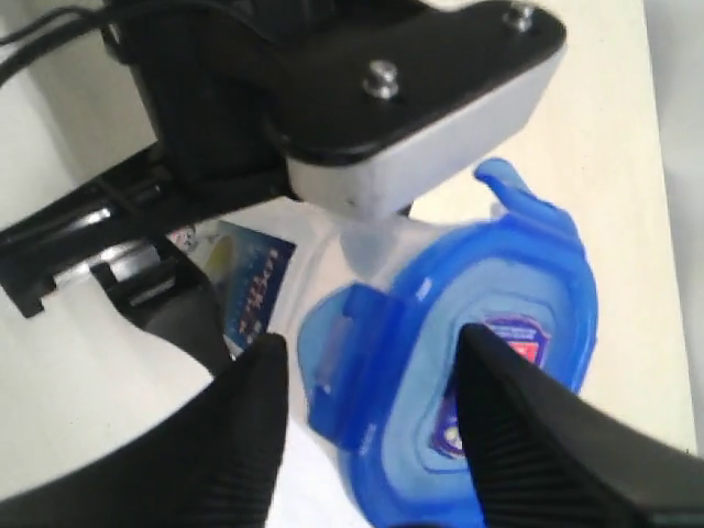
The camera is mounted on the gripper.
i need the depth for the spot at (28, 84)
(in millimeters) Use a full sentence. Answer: The spot at (28, 84) lies at roughly 221 mm from the camera.
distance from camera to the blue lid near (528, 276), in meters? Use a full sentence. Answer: Looking through the camera, the blue lid near (528, 276) is about 0.129 m away.
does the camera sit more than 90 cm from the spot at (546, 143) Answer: no
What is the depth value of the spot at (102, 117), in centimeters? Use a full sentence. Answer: The camera sees the spot at (102, 117) at a depth of 23.8 cm.
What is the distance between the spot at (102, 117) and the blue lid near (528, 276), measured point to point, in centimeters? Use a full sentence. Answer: The distance from the spot at (102, 117) to the blue lid near (528, 276) is 19.5 cm.
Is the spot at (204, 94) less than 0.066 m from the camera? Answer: no
